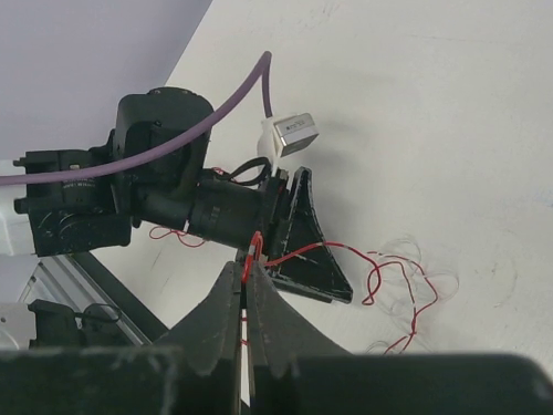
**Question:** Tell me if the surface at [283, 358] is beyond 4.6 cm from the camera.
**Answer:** yes

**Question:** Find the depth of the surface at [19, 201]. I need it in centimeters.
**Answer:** ~29.7 cm

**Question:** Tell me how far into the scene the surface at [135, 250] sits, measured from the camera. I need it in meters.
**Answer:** ~0.632 m

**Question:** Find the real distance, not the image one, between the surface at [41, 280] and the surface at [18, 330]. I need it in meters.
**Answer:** ~0.349 m

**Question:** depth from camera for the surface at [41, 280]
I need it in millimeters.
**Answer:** ~745 mm

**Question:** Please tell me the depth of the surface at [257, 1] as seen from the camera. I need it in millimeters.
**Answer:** ~689 mm

